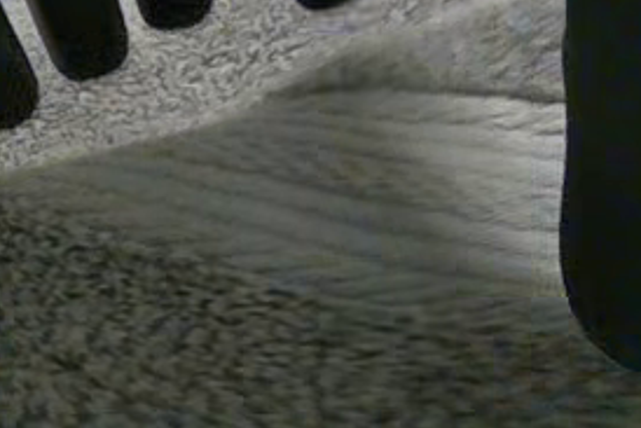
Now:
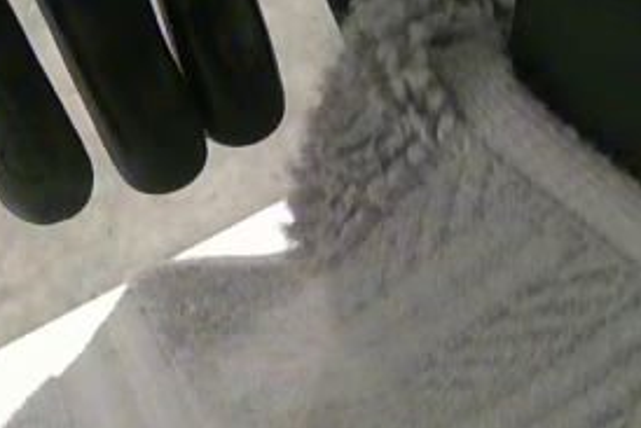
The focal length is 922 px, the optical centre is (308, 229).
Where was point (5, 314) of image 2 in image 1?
out of view
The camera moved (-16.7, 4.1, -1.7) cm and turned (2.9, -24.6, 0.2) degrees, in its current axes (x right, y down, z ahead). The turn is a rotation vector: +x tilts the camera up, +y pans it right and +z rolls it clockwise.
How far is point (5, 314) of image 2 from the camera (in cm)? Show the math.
Match in image 1: out of view, so can't triangulate
Estimated depth ≈ 57.2 cm
